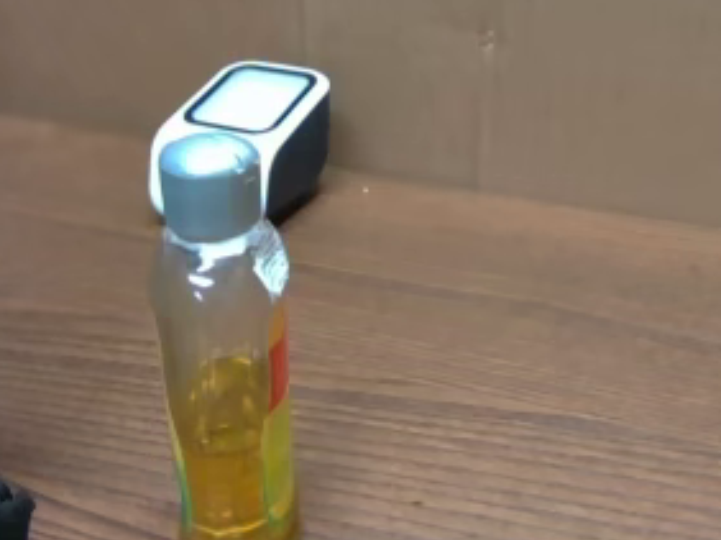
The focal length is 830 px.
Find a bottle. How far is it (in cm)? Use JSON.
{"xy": [221, 262], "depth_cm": 26.3}
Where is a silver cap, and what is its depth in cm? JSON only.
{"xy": [208, 162], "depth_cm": 25.4}
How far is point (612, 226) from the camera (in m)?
0.614
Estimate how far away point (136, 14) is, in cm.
69.0
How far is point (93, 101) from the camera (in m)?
0.737
